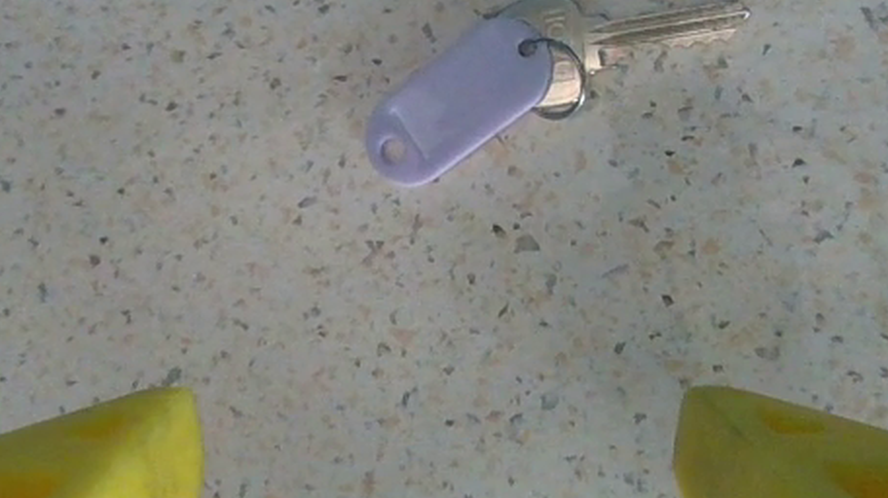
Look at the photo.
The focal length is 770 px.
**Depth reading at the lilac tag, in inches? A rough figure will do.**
Roughly 7 inches.

